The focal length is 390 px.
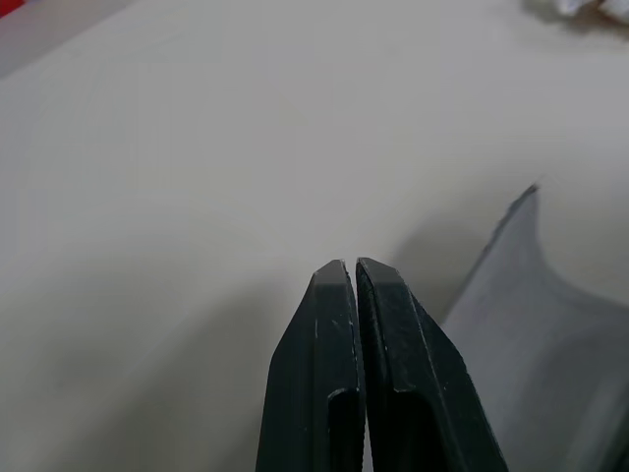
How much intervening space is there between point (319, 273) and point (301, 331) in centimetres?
1.8

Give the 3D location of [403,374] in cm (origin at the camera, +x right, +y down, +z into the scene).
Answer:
(1.4, 2.1, 6.0)

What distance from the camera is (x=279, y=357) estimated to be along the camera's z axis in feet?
0.217

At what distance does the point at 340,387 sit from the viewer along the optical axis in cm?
5.8

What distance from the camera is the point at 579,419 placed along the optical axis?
11.6 centimetres

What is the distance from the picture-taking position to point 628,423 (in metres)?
0.114

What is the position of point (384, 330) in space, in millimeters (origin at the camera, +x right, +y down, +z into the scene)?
(12, 16, 66)

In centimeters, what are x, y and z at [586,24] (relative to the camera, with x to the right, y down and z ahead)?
(15.9, -12.5, 22.3)

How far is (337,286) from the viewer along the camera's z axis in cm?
7.8

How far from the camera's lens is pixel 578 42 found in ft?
0.706

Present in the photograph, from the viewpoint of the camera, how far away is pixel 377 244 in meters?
0.151

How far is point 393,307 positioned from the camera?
7.1 centimetres

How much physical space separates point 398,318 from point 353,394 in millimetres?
17

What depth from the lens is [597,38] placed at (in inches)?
8.47
